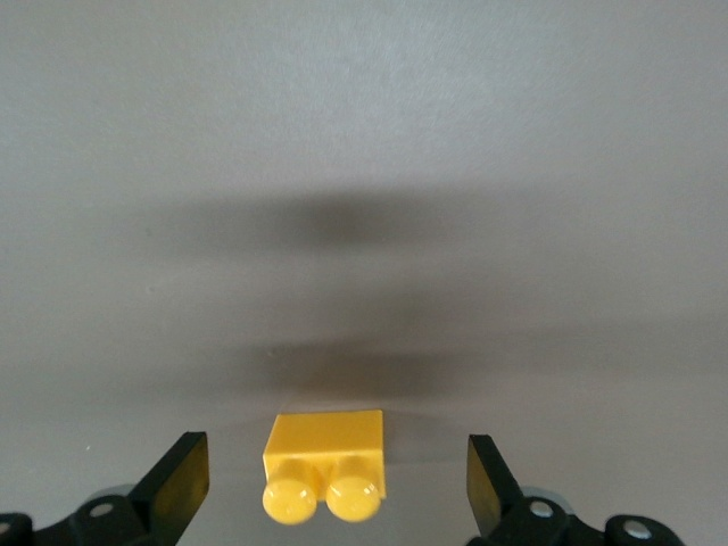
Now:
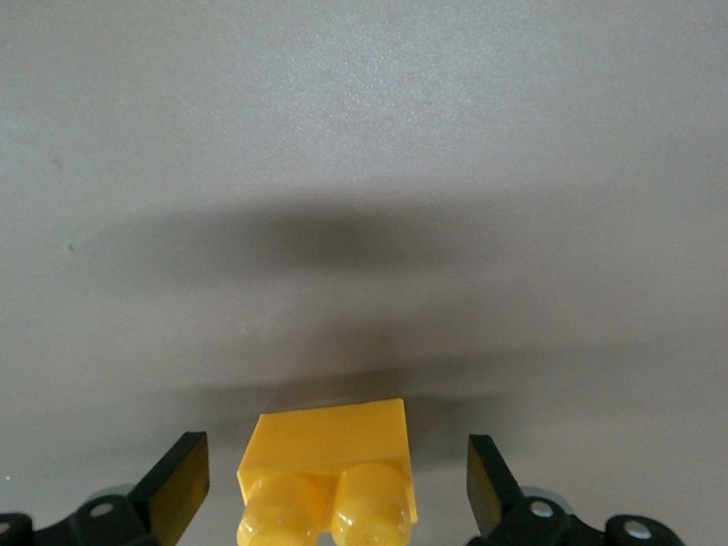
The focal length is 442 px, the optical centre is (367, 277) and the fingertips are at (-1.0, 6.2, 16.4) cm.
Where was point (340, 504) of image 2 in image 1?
[333, 481]
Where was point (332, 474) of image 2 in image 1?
[329, 460]
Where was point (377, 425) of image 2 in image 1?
[362, 428]
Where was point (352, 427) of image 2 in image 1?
[344, 428]
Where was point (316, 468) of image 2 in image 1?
[318, 456]
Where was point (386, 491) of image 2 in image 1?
[365, 474]
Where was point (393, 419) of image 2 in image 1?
[373, 424]
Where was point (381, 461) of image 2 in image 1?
[363, 453]
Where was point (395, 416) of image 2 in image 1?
[375, 423]
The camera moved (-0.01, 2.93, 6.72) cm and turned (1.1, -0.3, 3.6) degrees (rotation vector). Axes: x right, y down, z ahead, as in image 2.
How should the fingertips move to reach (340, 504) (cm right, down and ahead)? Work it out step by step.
Same point in image 1: (333, 481)
Lens distortion: small
Without the rotation = (333, 481) rotated by (-1.1, 0.3, -3.6) degrees = (348, 493)
Disparity in y = 493 - 504 = -11 px
Pixels from centre = 493 - 277 = 216 px
Depth = (focal length * move down - pixels from centre * move ahead) / disparity = (442 * 2.93 - 216 * 6.72) / (-11) = (1295.06 - 1451.52) / (-11) = -156.46 / (-11) = 14.2 cm
Right of the camera = (x - centre x) * depth / focal length = (340 - 367) * 14.2 / 442 = -0.9 cm
Down from the camera = (y - centre y) * depth / focal length = (504 - 277) * 14.2 / 442 = 7.3 cm
Offset = (right, down, depth) - fingertips = (-0.9, 7.3, 14.2) - (-1.0, 6.2, 16.4) = (0.1, 1.1, -2.2) cm
Would closing now pinch that exact spot? maybe
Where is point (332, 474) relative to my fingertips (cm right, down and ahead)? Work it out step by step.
Same point in image 1: (329, 460)
Lens distortion: small, but the parallax is too slight for a reliable depth
Depth by eye: about 15.6 cm
Right of the camera = (x - centre x) * depth / focal length = (332 - 367) * 15.6 / 442 = -1.2 cm
Down from the camera = (y - centre y) * depth / focal length = (474 - 277) * 15.6 / 442 = 7.0 cm
Offset = (right, down, depth) - fingertips = (-1.2, 7.0, 15.6) - (-1.0, 6.2, 16.4) = (-0.2, 0.8, -0.8) cm
Would closing now pinch that exact spot? yes
